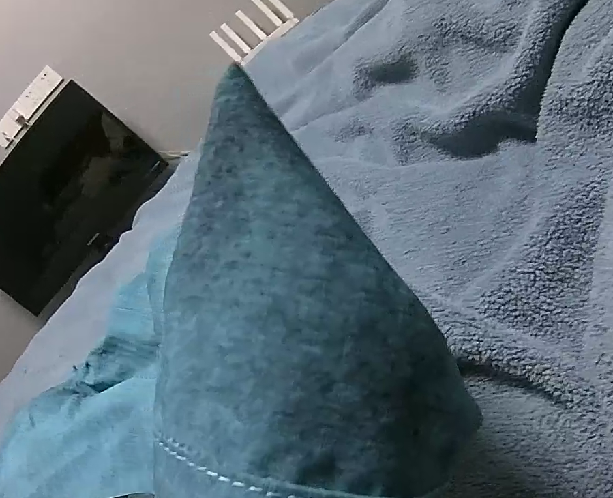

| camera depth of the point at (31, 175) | 1.62 meters |
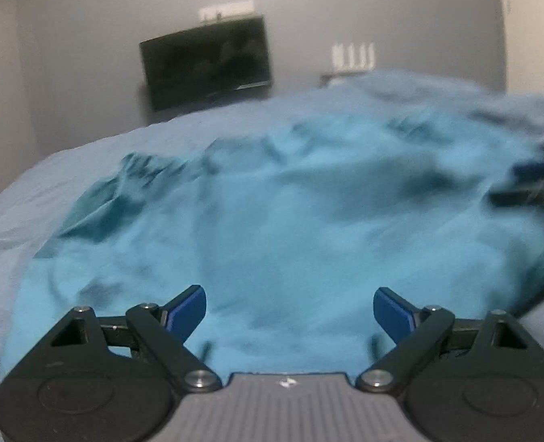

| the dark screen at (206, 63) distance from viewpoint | 1.62 meters |
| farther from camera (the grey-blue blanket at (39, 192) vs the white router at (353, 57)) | The white router |
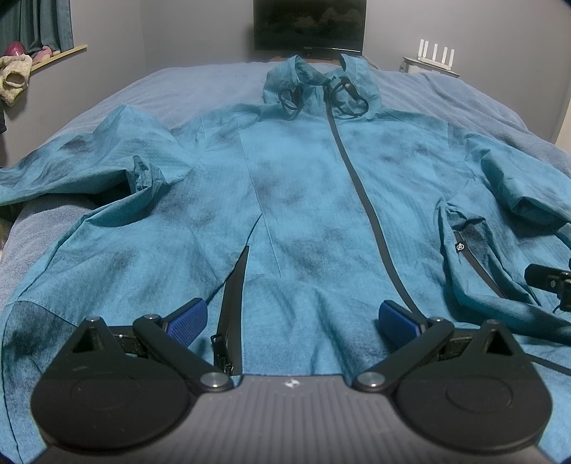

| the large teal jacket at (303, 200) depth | 0.38 meters |
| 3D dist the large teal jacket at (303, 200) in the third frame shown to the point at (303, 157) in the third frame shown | 0.12 meters |
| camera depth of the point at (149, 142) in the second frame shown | 0.75 meters |
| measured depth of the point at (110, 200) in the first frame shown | 1.73 meters |
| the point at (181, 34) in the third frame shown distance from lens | 1.62 meters |
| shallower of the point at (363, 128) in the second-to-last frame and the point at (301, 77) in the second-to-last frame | The point at (363, 128) in the second-to-last frame |
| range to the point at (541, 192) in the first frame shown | 0.22 meters |
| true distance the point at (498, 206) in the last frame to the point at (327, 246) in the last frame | 0.32 meters |
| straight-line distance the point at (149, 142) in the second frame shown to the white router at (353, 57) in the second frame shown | 1.65 meters |
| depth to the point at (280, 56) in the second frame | 1.76 meters |
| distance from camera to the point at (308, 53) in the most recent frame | 1.57 meters |
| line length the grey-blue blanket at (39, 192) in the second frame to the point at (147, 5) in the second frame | 1.71 meters |
